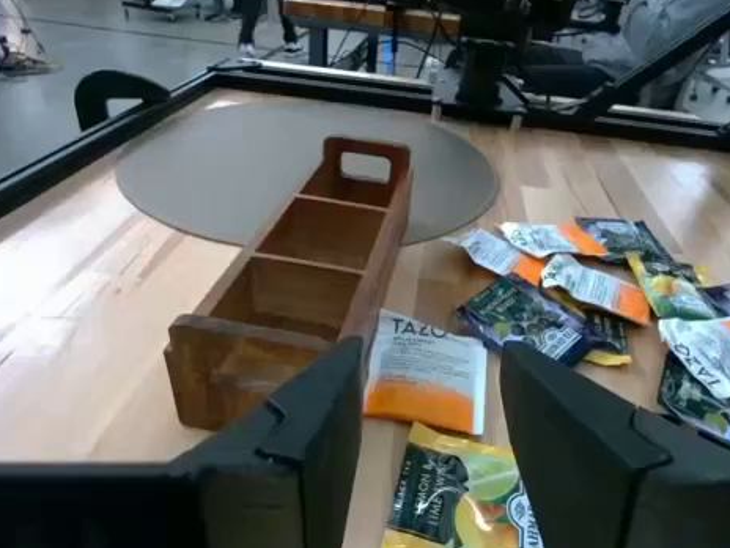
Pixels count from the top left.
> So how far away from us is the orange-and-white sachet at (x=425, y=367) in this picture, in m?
Its depth is about 0.300 m.
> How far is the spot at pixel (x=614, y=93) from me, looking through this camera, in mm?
It's 635 mm away.
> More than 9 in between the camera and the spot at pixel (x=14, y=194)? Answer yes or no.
Yes
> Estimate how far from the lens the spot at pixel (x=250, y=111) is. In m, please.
About 0.659 m from the camera.
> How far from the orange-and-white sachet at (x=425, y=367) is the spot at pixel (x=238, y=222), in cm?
About 21.7 cm, straight-line.
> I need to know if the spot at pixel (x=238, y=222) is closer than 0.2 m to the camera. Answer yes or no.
No
